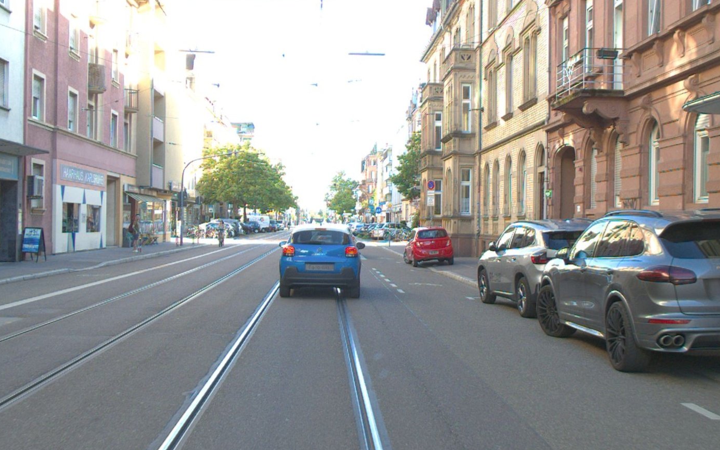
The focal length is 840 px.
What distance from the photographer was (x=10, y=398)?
24.0 feet

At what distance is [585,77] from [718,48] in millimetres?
4526

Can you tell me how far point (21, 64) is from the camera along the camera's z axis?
96.6 ft

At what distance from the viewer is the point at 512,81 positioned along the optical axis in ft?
108

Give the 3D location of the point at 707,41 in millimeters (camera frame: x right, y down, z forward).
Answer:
(6476, -3272, 15682)

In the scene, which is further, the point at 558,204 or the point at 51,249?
the point at 51,249

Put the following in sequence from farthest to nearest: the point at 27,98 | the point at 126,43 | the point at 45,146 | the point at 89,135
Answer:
the point at 126,43
the point at 89,135
the point at 45,146
the point at 27,98

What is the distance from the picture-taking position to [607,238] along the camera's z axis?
1023 centimetres

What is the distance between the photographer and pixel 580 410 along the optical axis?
7123 mm

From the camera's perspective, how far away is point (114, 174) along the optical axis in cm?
4295

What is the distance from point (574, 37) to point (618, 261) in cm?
1562

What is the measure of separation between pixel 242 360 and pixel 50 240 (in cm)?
2634

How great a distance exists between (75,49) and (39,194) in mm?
8712

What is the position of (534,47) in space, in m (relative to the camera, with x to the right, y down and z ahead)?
(6.04, -5.85, 28.97)

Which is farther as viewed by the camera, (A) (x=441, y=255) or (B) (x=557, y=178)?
(A) (x=441, y=255)

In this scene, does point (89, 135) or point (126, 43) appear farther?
point (126, 43)

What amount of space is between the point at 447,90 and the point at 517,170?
1127 cm

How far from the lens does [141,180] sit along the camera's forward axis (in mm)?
48105

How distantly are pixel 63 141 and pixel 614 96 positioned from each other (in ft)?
77.4

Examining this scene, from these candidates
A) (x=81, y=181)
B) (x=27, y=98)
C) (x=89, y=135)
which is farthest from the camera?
(x=89, y=135)

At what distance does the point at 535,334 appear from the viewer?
39.3 feet

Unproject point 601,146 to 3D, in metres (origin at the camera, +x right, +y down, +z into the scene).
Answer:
(6.14, -1.90, 21.37)

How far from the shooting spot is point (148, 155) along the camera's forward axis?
158 feet
